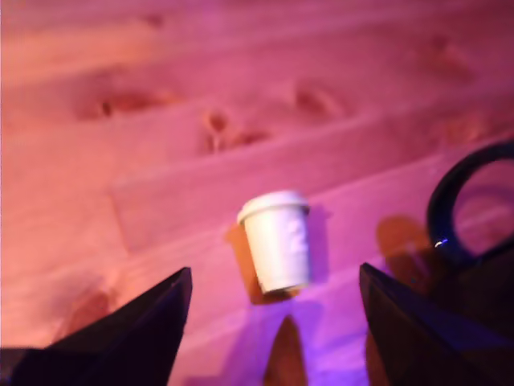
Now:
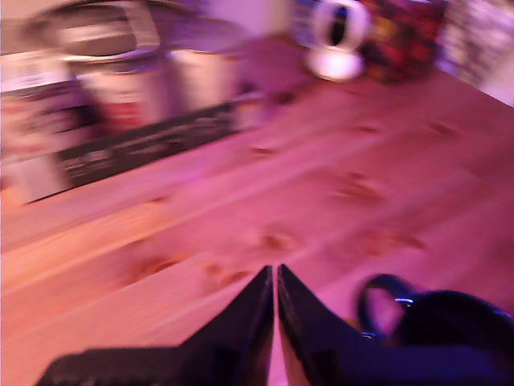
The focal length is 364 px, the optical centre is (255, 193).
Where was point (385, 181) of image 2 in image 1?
[477, 54]
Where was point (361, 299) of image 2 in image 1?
[447, 188]
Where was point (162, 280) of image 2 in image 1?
[144, 123]
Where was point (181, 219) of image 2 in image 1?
[182, 50]
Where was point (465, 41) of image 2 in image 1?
out of view
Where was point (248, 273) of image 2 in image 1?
[270, 135]
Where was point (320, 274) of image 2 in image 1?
[375, 155]
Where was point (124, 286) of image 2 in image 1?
[86, 121]
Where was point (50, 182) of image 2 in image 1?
out of view
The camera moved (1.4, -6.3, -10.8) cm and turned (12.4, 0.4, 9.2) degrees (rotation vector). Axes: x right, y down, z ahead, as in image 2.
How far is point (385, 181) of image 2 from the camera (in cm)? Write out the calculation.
In image 1: (477, 54)
Lens distortion: small
With the camera's turn undone = (477, 54) rotated by (-12.4, -0.4, -9.2) degrees = (442, 108)
Shift in y = 108 − 181 = -73 px
Pixels from centre = 108 − 193 = -85 px
Depth = (focal length × move down − pixels from centre × move ahead) ÷ shift = (364 × (-6.3) − (-85) × (-10.8)) ÷ (-73) = (-2293.2 − 918) ÷ (-73) = -3211.2 ÷ (-73) = 44.0 cm
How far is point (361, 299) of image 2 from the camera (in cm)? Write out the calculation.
In image 1: (447, 188)
Lens distortion: small
With the camera's turn undone = (447, 188) rotated by (-12.4, -0.4, -9.2) degrees = (449, 236)
Shift in x = 449 − 361 = 88 px
Pixels from centre = 449 − 255 = 194 px
Depth = (focal length × move right − pixels from centre × move ahead) ÷ shift = (364 × 1.4 − 194 × (-10.8)) ÷ 88 = (509.6 − (-2095.2)) ÷ 88 = 2604.8 ÷ 88 = 29.6 cm
